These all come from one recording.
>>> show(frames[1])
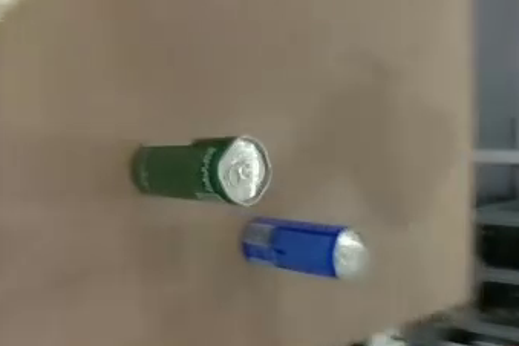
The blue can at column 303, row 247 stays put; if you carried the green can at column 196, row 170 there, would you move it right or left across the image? right
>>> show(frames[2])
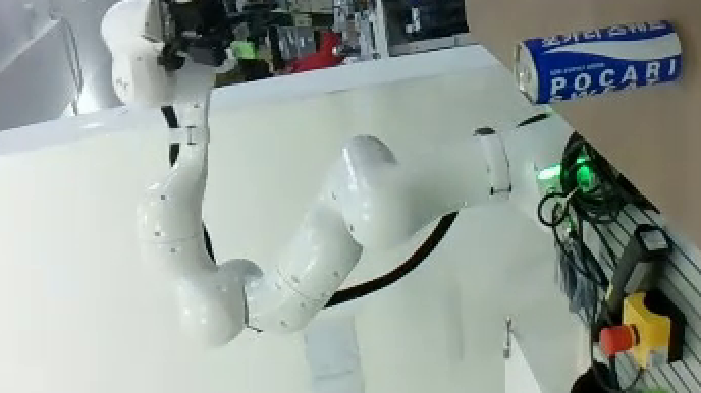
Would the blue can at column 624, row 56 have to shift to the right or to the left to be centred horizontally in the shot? left
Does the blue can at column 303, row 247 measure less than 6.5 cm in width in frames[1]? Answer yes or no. Yes
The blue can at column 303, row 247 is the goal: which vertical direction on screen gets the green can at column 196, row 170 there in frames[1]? down
